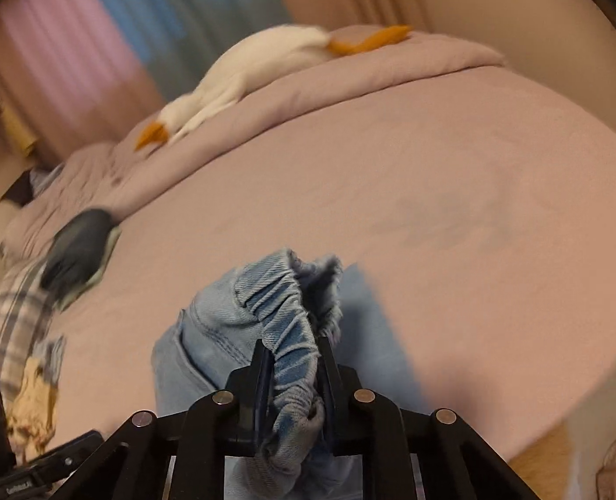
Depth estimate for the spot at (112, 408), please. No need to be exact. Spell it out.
twenty-six centimetres
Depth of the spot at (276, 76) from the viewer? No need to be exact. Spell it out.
sixty-nine centimetres
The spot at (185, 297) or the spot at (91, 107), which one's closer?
the spot at (185, 297)
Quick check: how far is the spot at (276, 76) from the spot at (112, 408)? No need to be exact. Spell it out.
eighty-seven centimetres
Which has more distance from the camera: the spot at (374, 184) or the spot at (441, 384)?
the spot at (374, 184)
